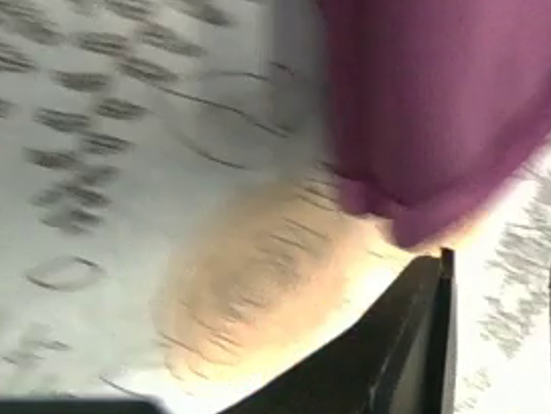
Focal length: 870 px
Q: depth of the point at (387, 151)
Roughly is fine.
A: Approximately 0.14 metres
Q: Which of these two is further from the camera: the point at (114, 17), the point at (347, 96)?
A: The point at (347, 96)
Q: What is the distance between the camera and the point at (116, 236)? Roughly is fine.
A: Approximately 0.13 metres
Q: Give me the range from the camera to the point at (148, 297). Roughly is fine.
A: Approximately 0.14 metres
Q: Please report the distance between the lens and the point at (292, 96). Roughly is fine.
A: Approximately 0.13 metres
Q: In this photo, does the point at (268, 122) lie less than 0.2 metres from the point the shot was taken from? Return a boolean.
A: True
